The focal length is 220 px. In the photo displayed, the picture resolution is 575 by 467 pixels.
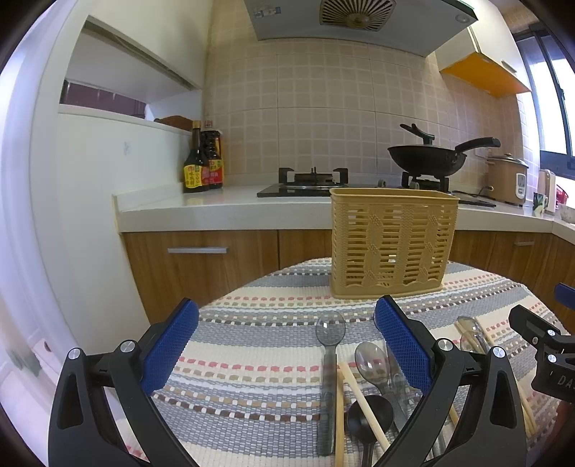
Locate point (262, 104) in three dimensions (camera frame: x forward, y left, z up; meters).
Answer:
(0.867, 0.112, 0.603)

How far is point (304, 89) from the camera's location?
32.97 inches

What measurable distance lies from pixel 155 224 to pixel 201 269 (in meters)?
0.146

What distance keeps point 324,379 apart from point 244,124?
0.996 meters

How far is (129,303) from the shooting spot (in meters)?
0.459

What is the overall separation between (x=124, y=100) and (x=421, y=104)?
4.770 feet

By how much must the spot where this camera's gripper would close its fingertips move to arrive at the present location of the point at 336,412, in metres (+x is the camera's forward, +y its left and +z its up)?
(0.006, -0.040, -0.108)

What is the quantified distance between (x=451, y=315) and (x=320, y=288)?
20.2 centimetres

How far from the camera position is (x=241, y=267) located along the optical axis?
1.514 ft

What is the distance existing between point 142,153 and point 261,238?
0.449 metres

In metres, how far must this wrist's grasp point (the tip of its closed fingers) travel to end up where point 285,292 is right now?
0.199

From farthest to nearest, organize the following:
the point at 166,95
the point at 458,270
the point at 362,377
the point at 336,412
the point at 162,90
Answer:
1. the point at 166,95
2. the point at 162,90
3. the point at 458,270
4. the point at 362,377
5. the point at 336,412

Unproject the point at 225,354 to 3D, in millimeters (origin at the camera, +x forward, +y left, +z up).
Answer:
(210, 67, -125)

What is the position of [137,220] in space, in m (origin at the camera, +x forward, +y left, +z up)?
(0.423, 0.342, 0.041)

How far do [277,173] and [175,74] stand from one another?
647mm

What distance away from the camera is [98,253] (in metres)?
0.362

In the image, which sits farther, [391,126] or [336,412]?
[391,126]

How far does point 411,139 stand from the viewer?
34.39 inches

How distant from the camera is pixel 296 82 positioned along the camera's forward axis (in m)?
0.827

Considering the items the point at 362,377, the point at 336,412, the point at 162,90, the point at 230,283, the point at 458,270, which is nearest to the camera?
the point at 336,412

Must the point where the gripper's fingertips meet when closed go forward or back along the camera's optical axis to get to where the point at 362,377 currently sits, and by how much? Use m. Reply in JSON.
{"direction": "forward", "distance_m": 0.040}

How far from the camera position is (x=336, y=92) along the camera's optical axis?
0.833 meters

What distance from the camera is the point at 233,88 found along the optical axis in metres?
0.842

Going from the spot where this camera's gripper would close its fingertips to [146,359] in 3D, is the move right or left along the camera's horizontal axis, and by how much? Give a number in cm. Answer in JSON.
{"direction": "left", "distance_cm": 5.0}

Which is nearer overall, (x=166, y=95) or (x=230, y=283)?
(x=230, y=283)

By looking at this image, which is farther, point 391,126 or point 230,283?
point 391,126

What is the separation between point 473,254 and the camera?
43.0 cm
